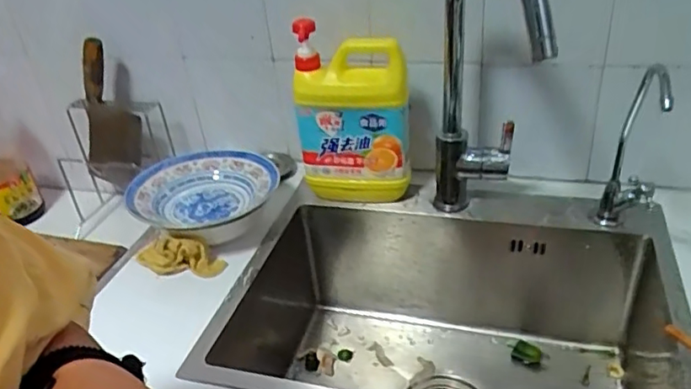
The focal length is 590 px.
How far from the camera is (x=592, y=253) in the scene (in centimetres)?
73.5

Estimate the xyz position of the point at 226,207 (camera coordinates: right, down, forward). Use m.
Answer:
(-0.157, 0.017, 0.776)

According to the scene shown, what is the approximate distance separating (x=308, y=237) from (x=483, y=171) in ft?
0.881

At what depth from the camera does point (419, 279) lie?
2.735 ft

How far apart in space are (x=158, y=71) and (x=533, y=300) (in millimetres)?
643

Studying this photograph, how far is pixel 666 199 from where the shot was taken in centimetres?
76.6

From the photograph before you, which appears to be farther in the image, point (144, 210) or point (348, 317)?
point (348, 317)

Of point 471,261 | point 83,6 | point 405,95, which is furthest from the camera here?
point 83,6

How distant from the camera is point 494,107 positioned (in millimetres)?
865

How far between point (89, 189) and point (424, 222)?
59.1 cm

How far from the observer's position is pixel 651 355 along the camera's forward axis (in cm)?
78.0

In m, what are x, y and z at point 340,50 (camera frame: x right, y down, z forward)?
(-0.006, -0.175, 0.715)

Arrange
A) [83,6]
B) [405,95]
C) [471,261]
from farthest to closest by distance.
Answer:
[83,6] → [471,261] → [405,95]

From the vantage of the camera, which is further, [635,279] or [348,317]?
[348,317]

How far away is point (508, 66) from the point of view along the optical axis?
2.520 ft

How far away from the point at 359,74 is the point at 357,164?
119mm

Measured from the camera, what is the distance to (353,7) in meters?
0.825

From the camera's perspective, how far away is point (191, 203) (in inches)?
30.85

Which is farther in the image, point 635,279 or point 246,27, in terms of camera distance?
point 246,27

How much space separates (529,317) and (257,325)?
40.0 centimetres

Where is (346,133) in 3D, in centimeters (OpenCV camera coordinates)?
(0.2, -7.7, 74.0)

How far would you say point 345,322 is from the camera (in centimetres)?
88.2

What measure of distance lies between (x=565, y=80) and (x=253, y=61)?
0.430 meters
